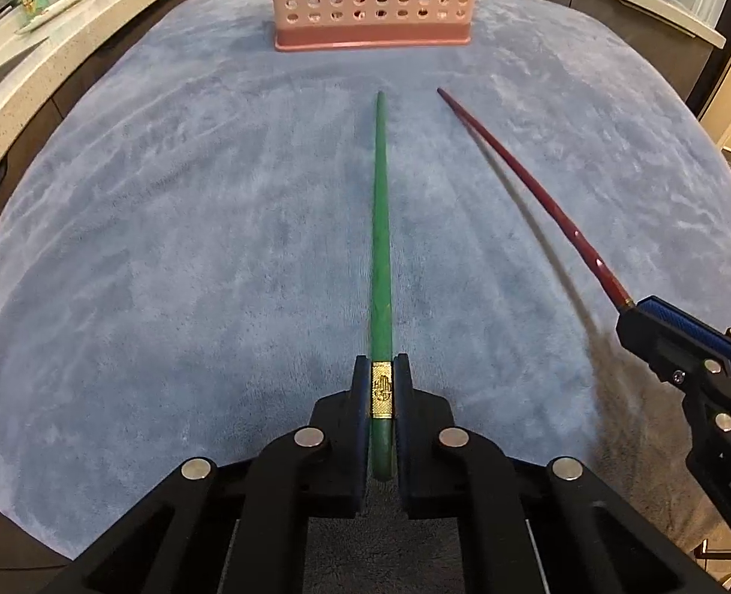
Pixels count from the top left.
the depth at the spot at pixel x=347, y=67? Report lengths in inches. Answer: Roughly 9.9 inches.
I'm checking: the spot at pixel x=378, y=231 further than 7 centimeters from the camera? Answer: yes
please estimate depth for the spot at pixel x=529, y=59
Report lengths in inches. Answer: I'd say 10.8 inches.
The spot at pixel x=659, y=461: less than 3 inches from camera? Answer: no
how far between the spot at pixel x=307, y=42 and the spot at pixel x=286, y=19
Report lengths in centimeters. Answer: My estimate is 3.0 centimeters.
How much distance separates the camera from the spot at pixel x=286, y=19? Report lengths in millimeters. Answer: Depth: 242 millimeters.
